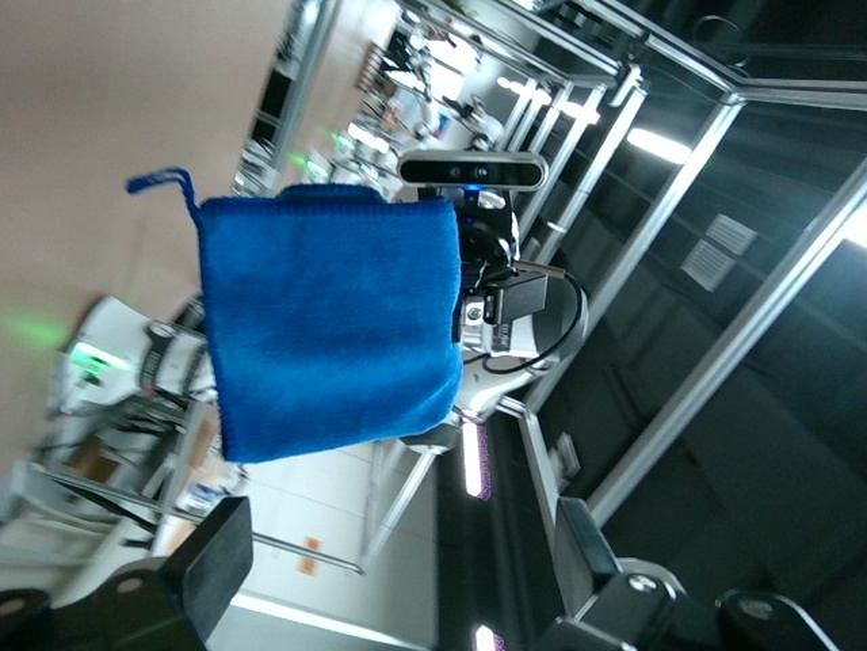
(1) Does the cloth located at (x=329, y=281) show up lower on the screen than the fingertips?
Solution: no
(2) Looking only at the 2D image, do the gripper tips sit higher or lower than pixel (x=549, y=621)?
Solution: higher
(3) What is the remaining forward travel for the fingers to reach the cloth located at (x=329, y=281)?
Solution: 8.0 cm
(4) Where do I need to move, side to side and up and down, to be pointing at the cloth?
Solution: left by 3.9 cm, then up by 7.8 cm
